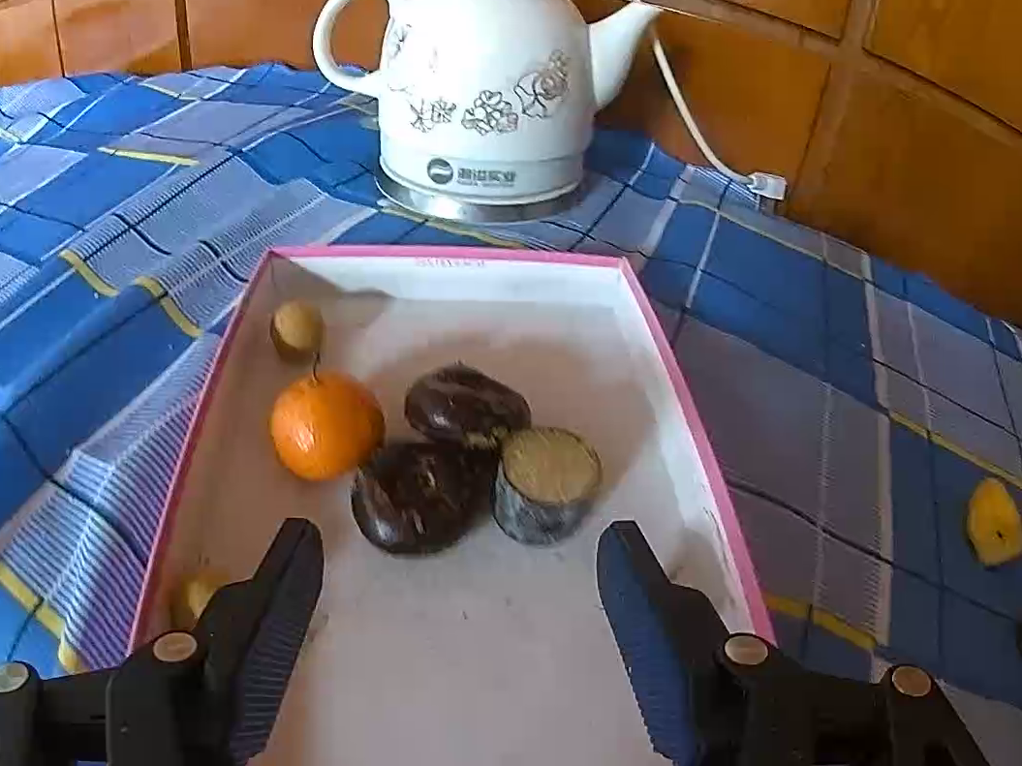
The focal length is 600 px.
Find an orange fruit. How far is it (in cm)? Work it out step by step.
Location: (325, 422)
Edge pixels: (276, 451), (374, 398)
Size in the image = sqrt((374 - 276)**2 + (451 - 398)**2) = 111 px
Actual size ~ 4.0 cm
Depth = focal length * actual size / size in the image = 600 * 4.0 / 111 = 21.6 cm
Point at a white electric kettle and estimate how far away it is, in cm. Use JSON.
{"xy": [491, 80], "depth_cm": 31.8}
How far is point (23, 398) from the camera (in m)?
0.21
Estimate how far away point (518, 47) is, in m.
0.31
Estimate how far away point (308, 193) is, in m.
0.39
